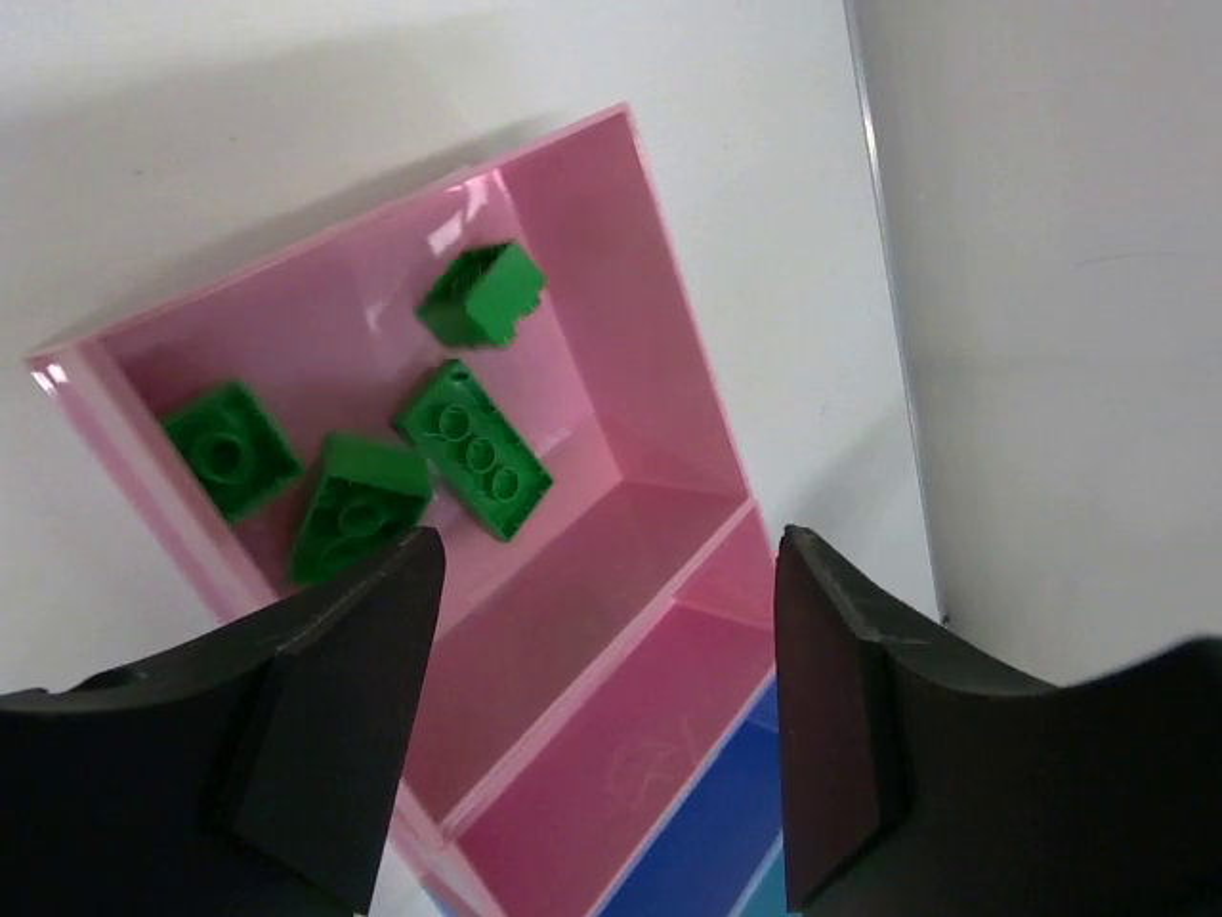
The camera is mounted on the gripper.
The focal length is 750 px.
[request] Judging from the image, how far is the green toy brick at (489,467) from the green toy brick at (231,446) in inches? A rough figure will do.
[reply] 3
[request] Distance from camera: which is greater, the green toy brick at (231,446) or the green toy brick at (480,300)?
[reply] green toy brick at (480,300)
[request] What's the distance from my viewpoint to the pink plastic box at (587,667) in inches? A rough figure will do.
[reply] 9
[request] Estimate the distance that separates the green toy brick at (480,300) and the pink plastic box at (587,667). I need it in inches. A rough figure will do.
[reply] 5
